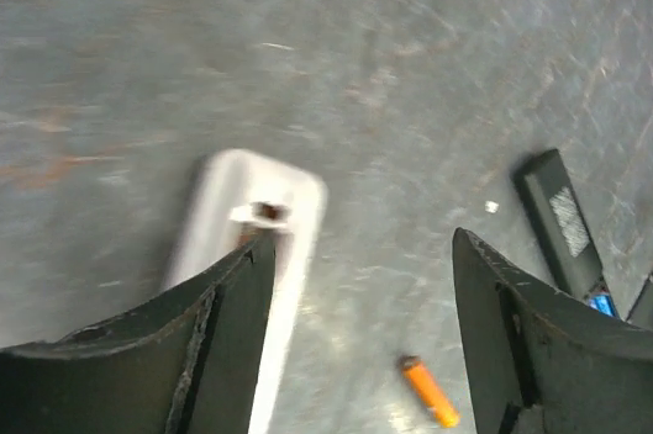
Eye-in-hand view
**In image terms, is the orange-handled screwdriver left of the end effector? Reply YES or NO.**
NO

